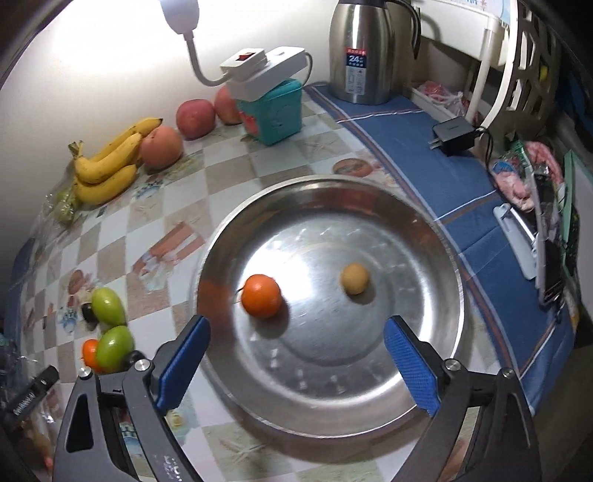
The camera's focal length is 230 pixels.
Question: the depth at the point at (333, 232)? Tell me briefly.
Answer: The point at (333, 232) has a depth from the camera of 0.228 m.

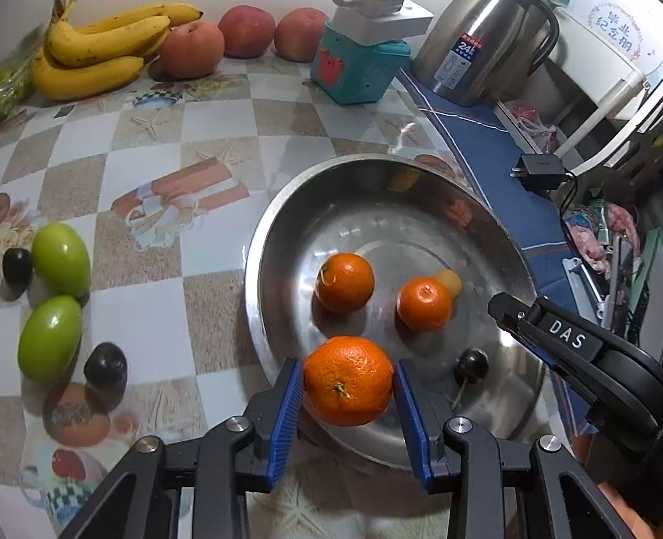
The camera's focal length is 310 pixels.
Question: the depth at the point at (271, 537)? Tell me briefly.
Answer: The point at (271, 537) has a depth from the camera of 0.124 m.

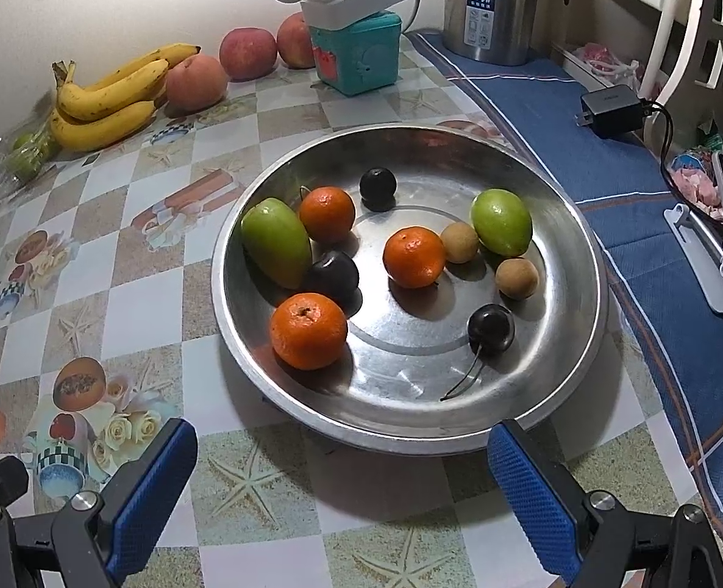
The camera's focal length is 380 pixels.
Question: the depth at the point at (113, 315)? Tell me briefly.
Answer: The point at (113, 315) has a depth from the camera of 0.228 m.

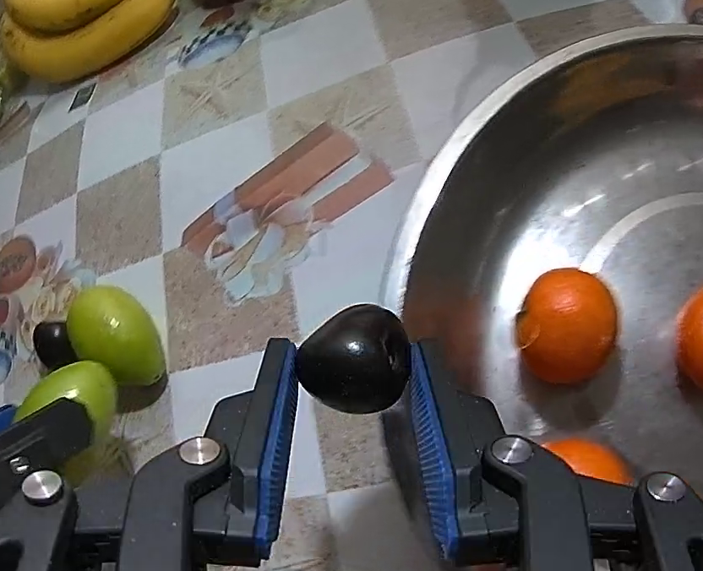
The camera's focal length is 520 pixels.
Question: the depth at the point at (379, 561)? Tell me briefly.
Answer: The point at (379, 561) has a depth from the camera of 0.171 m.

